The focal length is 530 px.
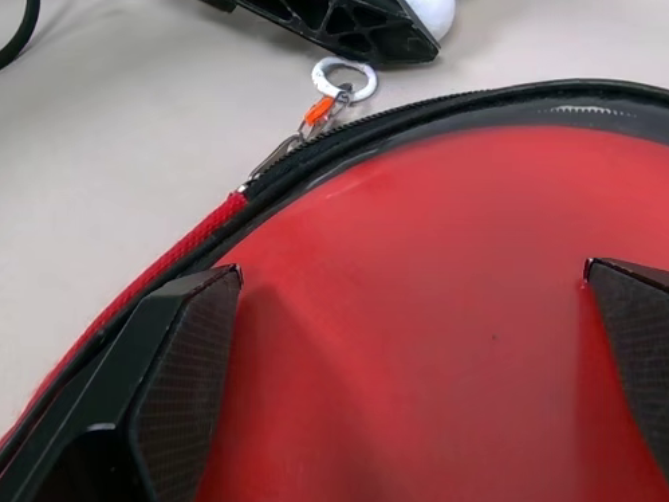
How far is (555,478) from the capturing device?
3.31 inches

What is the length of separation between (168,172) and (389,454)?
9.6cm

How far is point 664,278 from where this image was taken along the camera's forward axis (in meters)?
0.080

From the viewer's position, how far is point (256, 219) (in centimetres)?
11.4

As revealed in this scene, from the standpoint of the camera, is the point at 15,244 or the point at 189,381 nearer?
the point at 189,381

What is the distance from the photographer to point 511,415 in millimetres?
90

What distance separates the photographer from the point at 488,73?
0.162 meters

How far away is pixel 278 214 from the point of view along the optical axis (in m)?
0.113

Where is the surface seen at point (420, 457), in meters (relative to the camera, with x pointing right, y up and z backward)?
(0.014, -0.034, -0.089)

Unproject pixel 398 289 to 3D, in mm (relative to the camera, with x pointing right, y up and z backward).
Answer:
(13, -7, -104)

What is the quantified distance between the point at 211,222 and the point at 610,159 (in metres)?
0.090

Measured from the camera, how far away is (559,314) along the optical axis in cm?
9.8

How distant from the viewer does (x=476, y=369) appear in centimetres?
9.5

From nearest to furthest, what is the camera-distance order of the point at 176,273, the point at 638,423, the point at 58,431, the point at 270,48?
the point at 58,431 < the point at 638,423 < the point at 176,273 < the point at 270,48

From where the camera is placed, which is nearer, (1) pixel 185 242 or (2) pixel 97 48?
(1) pixel 185 242

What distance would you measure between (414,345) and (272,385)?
0.088ft

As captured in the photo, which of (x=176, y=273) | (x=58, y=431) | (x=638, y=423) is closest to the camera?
(x=58, y=431)

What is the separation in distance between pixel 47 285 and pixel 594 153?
12.9 centimetres

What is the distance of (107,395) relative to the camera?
0.062 metres

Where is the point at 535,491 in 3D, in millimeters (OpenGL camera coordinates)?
(32, -38, -84)

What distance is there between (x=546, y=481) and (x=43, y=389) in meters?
0.092

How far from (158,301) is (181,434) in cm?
1.9
